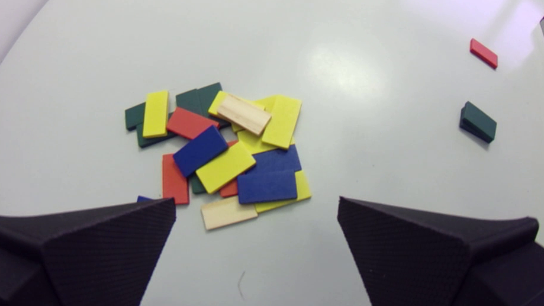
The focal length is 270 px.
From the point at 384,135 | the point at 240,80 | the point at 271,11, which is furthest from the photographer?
the point at 271,11

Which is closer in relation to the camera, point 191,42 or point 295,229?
point 295,229

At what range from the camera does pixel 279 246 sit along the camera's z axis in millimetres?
190

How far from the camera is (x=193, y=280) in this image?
0.18m

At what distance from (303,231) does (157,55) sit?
0.722 ft

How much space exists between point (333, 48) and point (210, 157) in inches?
5.97

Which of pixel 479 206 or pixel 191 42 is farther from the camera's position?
pixel 191 42

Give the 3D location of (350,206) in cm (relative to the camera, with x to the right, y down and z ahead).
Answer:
(3.1, 2.1, 10.2)

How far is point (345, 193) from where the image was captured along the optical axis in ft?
0.65

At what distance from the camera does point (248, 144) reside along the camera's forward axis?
208mm

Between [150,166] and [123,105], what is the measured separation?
75 millimetres

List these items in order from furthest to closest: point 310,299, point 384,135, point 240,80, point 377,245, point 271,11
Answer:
point 271,11, point 240,80, point 384,135, point 310,299, point 377,245

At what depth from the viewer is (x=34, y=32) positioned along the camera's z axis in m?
0.29

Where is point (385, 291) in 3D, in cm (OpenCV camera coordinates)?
(3.7, 4.5, 7.3)

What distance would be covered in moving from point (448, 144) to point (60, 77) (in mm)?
437

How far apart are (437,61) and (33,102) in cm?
48.8

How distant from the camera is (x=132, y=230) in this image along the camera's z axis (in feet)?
0.23

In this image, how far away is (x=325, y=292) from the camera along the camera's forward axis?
0.18 meters

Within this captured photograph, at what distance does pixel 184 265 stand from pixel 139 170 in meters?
0.09

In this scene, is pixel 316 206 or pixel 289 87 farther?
pixel 289 87

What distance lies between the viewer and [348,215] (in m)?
0.10

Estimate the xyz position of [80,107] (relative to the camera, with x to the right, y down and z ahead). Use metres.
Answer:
(-0.208, -0.047, 0.236)

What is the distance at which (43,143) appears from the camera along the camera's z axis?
22.6 centimetres
